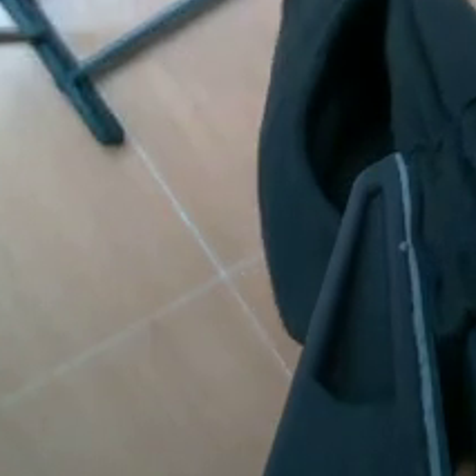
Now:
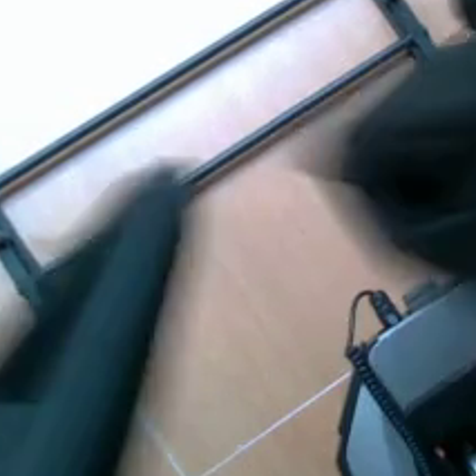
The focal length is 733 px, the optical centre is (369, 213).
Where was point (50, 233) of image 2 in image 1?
[86, 29]
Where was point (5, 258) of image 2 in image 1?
[43, 53]
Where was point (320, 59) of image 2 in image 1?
out of view
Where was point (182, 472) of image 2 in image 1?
[217, 265]
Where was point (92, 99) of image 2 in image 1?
out of view
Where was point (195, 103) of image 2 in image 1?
out of view
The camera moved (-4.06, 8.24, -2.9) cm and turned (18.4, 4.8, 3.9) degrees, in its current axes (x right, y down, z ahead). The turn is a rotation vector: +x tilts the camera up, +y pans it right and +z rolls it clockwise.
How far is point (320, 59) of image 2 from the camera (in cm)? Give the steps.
Same point in image 1: out of view, so can't triangulate
Depth by eye ≈ 124.7 cm
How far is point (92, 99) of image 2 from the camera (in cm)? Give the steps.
Same point in image 1: out of view, so can't triangulate
Depth by eye ≈ 120.2 cm
